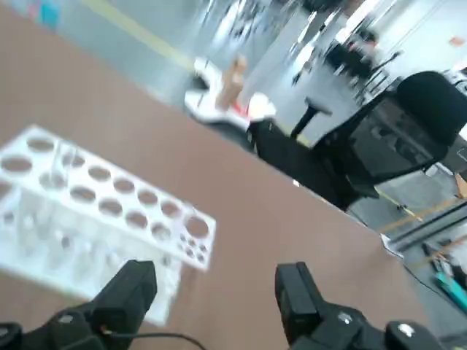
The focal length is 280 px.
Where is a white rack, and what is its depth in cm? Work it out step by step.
Pixel: (78, 216)
Edge pixels: (63, 292), (122, 170)
Apparent span = √((122 - 63)² + (292 - 170)²) = 136 px
Actual span ≈ 14.3 cm
Depth = focal length · actual span / apparent span = 280 · 14.3 / 136 = 29.4 cm
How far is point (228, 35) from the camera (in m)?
3.640
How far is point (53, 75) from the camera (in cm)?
47.6
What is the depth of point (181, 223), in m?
0.313
